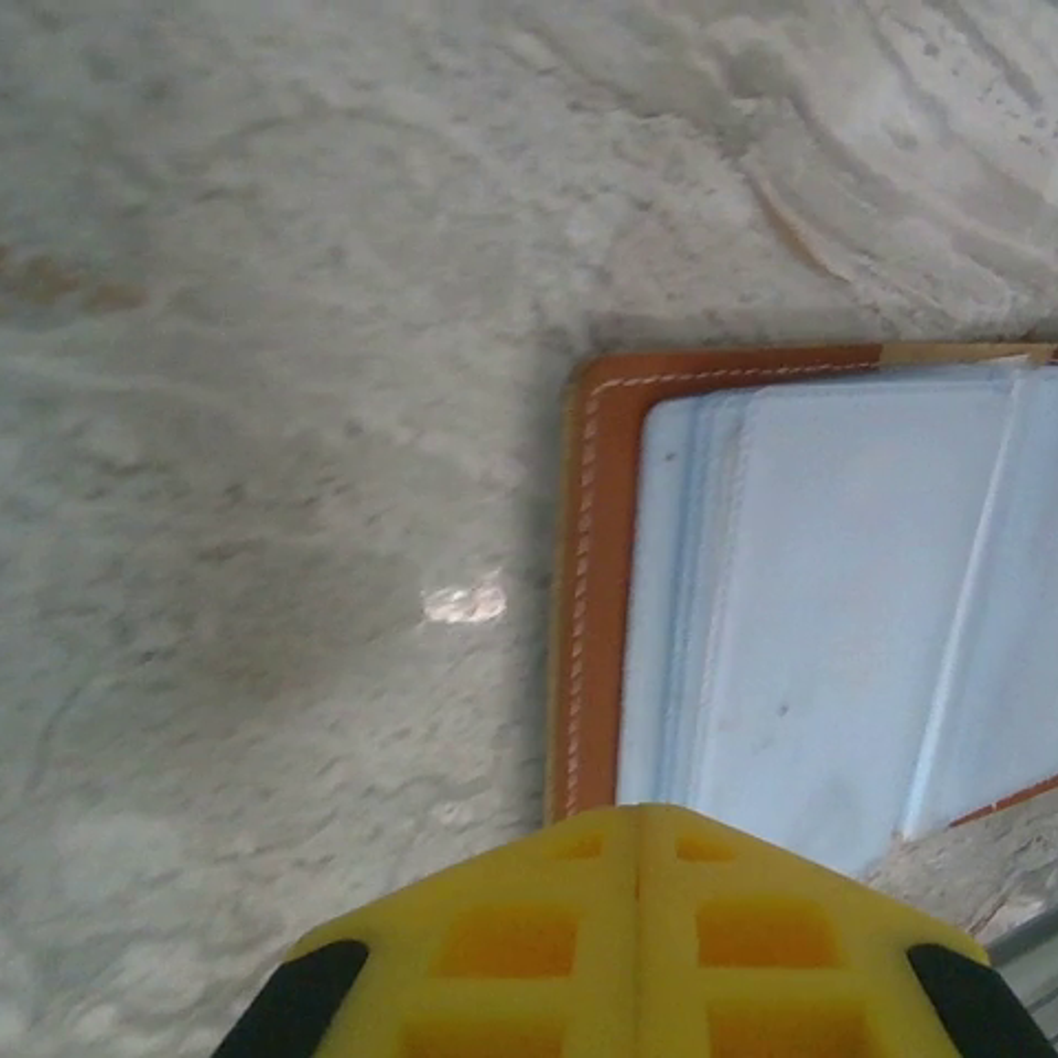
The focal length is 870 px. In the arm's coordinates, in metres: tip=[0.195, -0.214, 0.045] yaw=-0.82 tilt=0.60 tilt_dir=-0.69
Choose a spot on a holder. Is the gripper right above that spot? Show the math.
Holder: at (900, 574)
Going straight down, the gripper lands at: (494, 709)
Error right in the image ~ 0.067 m
Error up in the image ~ 0.009 m
Image right, in the arm's axes = (cos(yaw), sin(yaw)) = (cos(-0.82), sin(-0.82)) = (0.682, -0.731)
Image up, in the arm's axes = (-sin(yaw), cos(yaw)) = (0.731, 0.682)
Move = error right * image right + error up * image up = 0.067 * (0.682, -0.731) + 0.009 * (0.731, 0.682) = (0.052, -0.043) m
Target = tip + move = (0.195, -0.214) + (0.052, -0.043) = (0.247, -0.257) m
Length of the move = sqrt(0.052**2 + (-0.043)**2) = 0.067 m
Lined up (within 0.02 m)? 0.067 >= 0.02, so no
